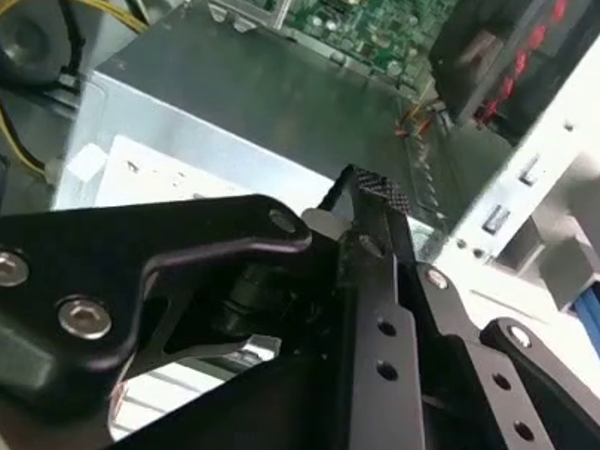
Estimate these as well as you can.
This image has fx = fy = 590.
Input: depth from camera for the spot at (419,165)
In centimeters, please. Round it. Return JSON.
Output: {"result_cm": 27}
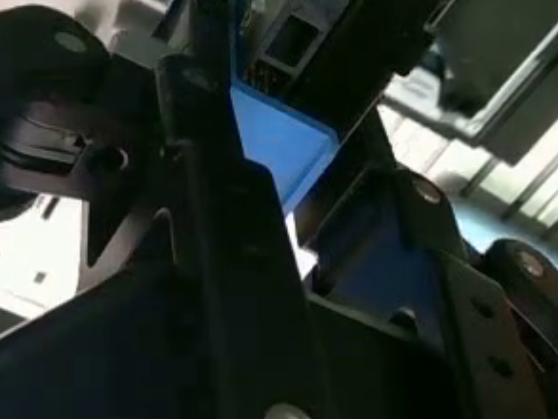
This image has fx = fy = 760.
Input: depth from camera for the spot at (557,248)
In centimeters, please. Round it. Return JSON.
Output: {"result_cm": 60}
